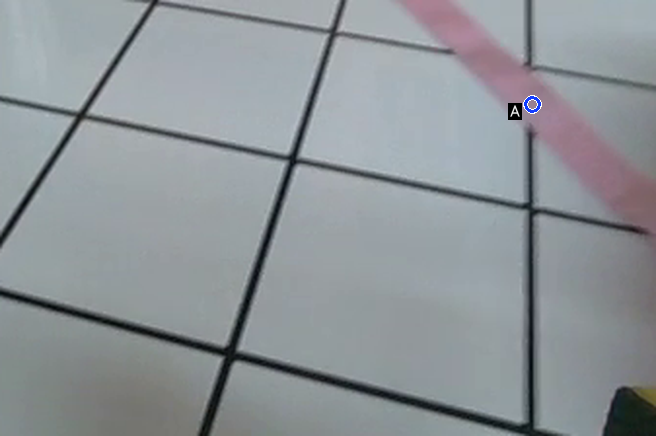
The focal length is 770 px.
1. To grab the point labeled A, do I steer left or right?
right
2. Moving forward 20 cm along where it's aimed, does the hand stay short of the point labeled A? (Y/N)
Y
